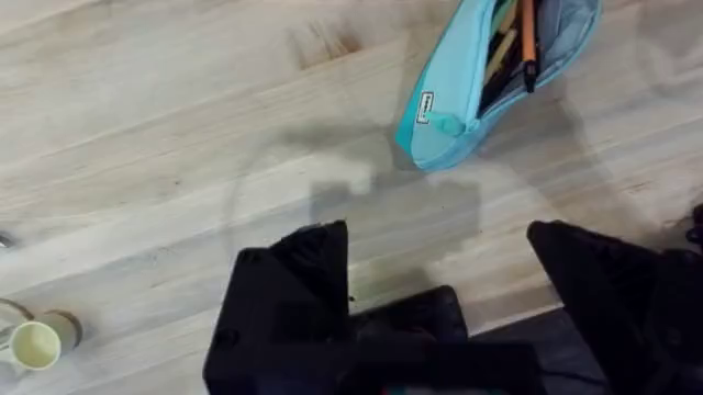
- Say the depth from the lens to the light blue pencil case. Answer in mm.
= 391
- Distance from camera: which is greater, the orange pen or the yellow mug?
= yellow mug
